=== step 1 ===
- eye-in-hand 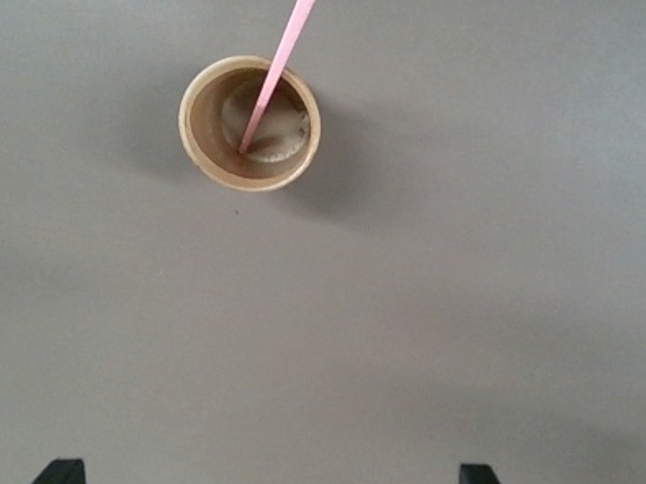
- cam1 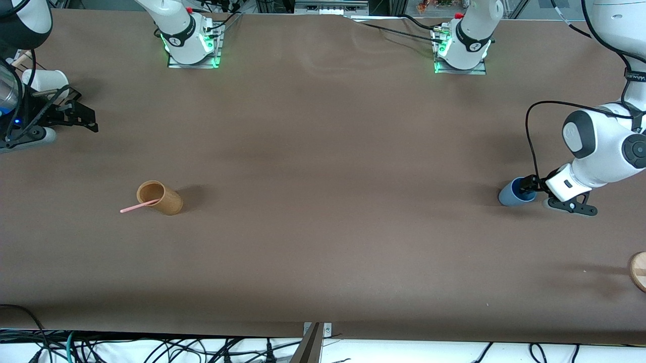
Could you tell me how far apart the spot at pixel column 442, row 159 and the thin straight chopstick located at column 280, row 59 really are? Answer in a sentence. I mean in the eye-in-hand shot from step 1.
The estimated distance from the thin straight chopstick located at column 280, row 59 to the spot at pixel column 442, row 159 is 20 centimetres.

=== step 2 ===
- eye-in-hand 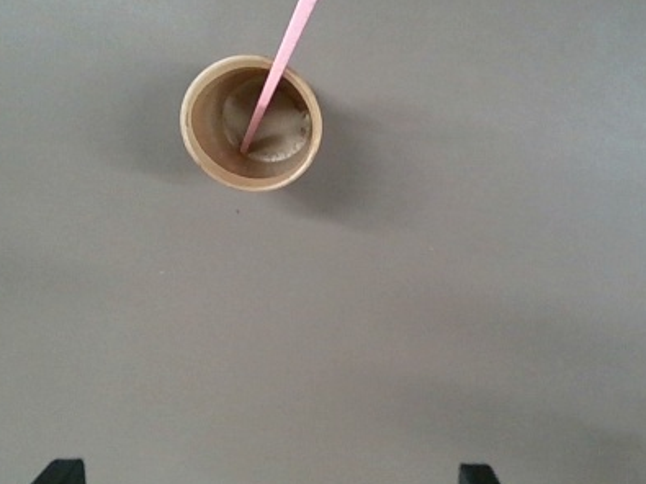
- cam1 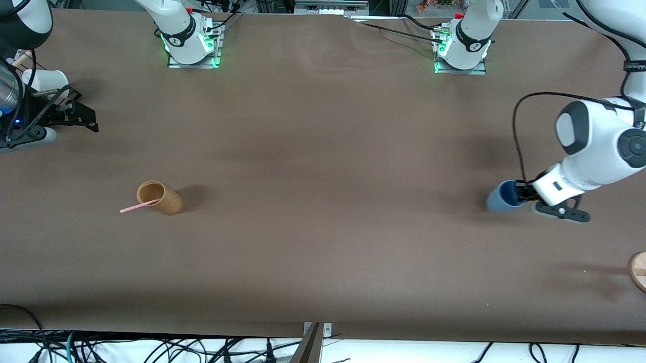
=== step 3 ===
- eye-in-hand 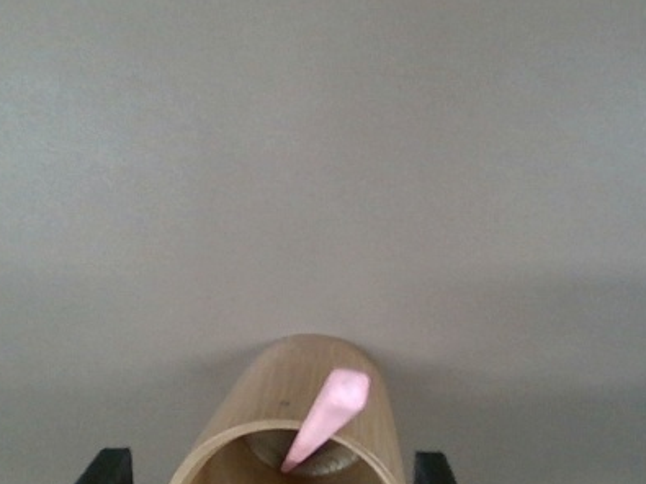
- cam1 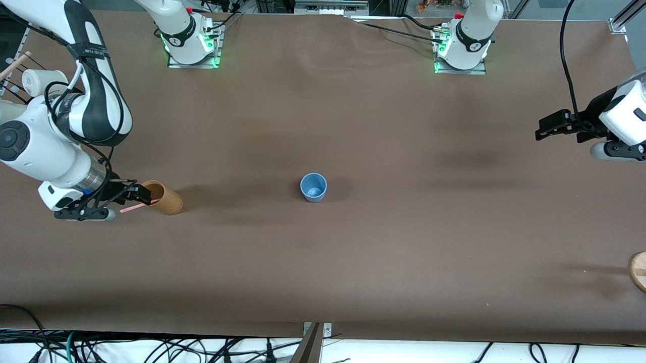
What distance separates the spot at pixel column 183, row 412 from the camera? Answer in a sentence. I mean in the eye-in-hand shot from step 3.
In camera coordinates, the spot at pixel column 183, row 412 has a depth of 33 centimetres.

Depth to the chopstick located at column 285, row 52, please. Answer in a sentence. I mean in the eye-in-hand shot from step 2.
As far as I can tell, the chopstick located at column 285, row 52 is 34 centimetres from the camera.

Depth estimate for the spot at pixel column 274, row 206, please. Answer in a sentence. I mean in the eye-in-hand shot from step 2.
As far as I can tell, the spot at pixel column 274, row 206 is 51 centimetres from the camera.

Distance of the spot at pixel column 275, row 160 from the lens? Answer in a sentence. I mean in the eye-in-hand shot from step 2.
The camera's distance to the spot at pixel column 275, row 160 comes out to 49 centimetres.

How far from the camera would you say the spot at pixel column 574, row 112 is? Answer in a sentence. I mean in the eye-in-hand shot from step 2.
Along the camera's viewing axis, the spot at pixel column 574, row 112 is 49 centimetres out.

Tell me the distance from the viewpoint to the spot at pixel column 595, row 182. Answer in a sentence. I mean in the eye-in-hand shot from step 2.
Along the camera's viewing axis, the spot at pixel column 595, row 182 is 51 centimetres out.

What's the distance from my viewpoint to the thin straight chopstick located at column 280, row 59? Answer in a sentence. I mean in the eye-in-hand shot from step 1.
Measured from the camera, the thin straight chopstick located at column 280, row 59 is 35 centimetres away.

